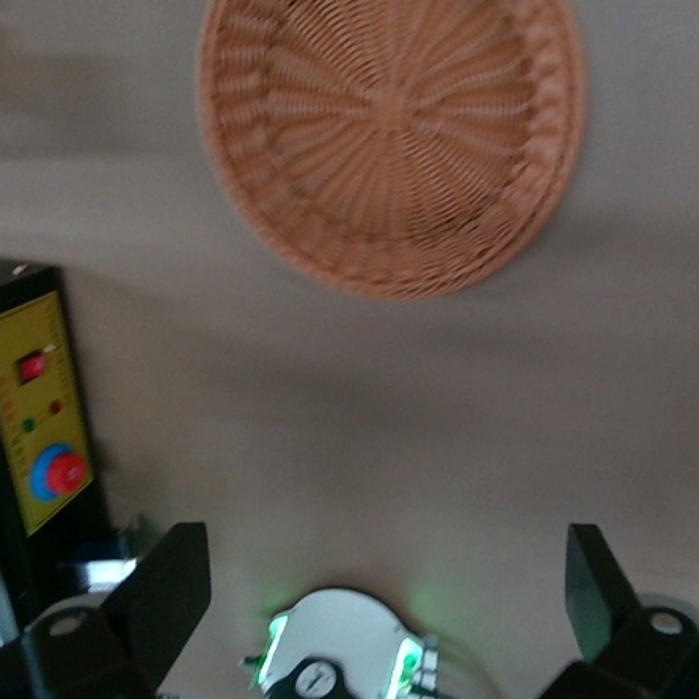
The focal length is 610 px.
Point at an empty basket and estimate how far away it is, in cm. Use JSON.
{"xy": [390, 110], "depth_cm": 49.0}
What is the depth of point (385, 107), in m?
0.490
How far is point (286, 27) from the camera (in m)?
0.477
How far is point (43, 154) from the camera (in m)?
0.563
